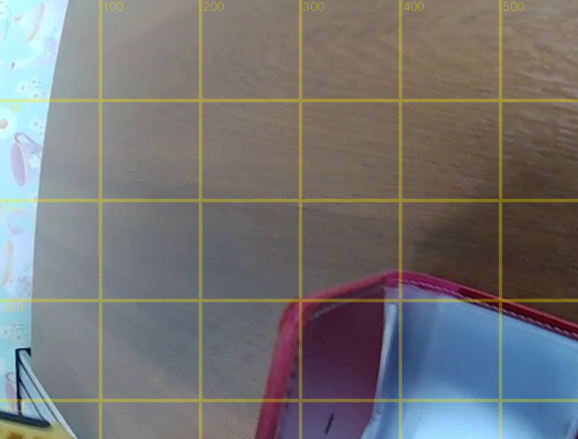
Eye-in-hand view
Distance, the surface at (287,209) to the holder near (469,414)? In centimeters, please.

11 cm

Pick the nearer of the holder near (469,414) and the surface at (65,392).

the holder near (469,414)

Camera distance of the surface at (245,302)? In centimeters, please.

21 cm

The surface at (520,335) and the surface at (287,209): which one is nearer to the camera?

the surface at (520,335)

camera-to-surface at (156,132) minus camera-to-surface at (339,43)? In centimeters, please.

10 cm

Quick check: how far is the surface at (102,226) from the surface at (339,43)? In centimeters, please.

23 cm

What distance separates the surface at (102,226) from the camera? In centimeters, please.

33 cm

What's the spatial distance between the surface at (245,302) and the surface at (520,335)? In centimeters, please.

13 cm

